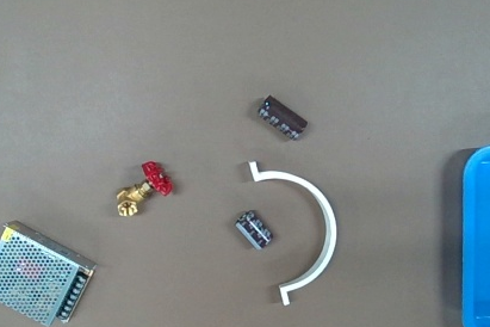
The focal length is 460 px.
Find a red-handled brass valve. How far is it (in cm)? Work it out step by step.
Location: (159, 181)
Opposite edges: (118, 201), (164, 173)
Size in the image = √((164 - 118)² + (201 - 173)²) = 54 px
Real size ≈ 7.2 cm
Depth = focal length · real size / size in the image = 460 · 7.2 / 54 = 61.3 cm
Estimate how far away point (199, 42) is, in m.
0.602
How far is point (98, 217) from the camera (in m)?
0.637
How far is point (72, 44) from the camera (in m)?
0.606
